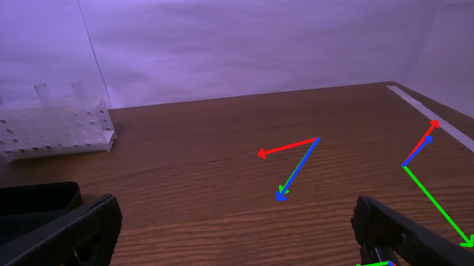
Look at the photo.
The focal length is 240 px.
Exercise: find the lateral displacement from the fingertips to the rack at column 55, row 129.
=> Left by 12.5 inches
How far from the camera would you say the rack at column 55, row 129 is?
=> 16.5 inches
